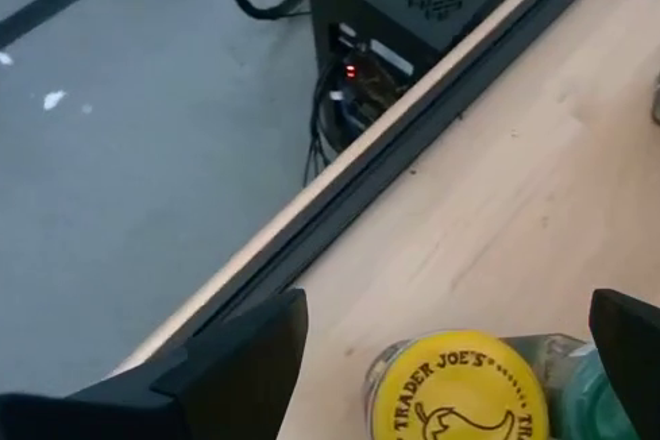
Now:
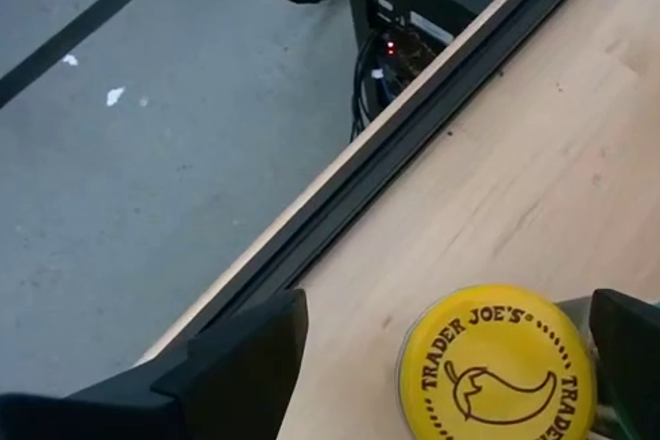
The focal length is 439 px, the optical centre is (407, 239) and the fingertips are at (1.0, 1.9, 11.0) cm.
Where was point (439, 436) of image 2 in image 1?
out of view
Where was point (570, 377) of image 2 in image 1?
[526, 415]
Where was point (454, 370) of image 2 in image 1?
[423, 411]
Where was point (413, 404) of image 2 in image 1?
out of view
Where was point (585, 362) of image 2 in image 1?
[538, 401]
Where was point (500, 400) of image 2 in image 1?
[464, 437]
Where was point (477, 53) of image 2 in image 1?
[446, 93]
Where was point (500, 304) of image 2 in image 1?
[464, 349]
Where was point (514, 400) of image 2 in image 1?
[477, 437]
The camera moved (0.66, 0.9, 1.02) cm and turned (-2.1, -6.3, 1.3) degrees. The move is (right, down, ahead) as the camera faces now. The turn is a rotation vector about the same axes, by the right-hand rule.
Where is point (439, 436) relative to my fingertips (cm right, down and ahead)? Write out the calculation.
Match in image 1: out of view, so can't triangulate
Estimated depth ~ 9.9 cm
Right of the camera = (x - centre x) * depth / focal length = (439 - 407) * 9.9 / 439 = 0.7 cm
Down from the camera = (y - centre y) * depth / focal length = (436 - 239) * 9.9 / 439 = 4.4 cm
Offset = (right, down, depth) - fingertips = (0.7, 4.4, 9.9) - (1.0, 1.9, 11.0) = (-0.3, 2.5, -1.1) cm
If I closed now, would that point be between the fingertips? no
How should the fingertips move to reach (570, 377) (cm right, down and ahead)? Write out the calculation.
Match in image 1: (526, 415)
Lens distortion: small
Corrected for the turn = (526, 415) rotated by (2.1, 6.3, -1.3) degrees = (581, 399)
Parallax in y = 399 - 377 = 22 px
Pixels from centre = 399 - 239 = 160 px
Depth = (focal length * move down - pixels from centre * move ahead) / parallax = (439 * 0.9 - 160 * 1.02) / 22 = (395.1 - 163.2) / 22 = 231.9 / 22 = 10.5 cm
Right of the camera = (x - centre x) * depth / focal length = (570 - 407) * 10.5 / 439 = 3.9 cm
Down from the camera = (y - centre y) * depth / focal length = (377 - 239) * 10.5 / 439 = 3.3 cm
Offset = (right, down, depth) - fingertips = (3.9, 3.3, 10.5) - (1.0, 1.9, 11.0) = (2.9, 1.4, -0.5) cm
If I closed now, would that point be between the fingertips? maybe
